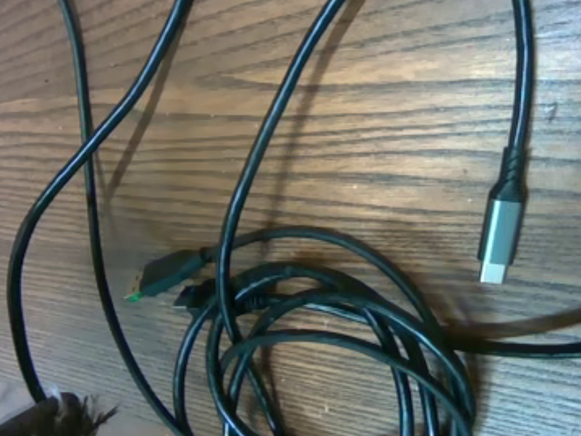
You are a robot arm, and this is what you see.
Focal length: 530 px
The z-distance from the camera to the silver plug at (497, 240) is 0.153 m.
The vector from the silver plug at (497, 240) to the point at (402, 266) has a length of 0.038 m.
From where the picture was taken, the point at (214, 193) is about 0.222 m away.
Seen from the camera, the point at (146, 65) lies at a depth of 0.221 m.
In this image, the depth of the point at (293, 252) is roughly 0.206 m.
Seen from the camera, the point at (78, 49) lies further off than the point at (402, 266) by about 0.067 m.
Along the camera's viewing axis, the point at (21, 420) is 0.084 m out.
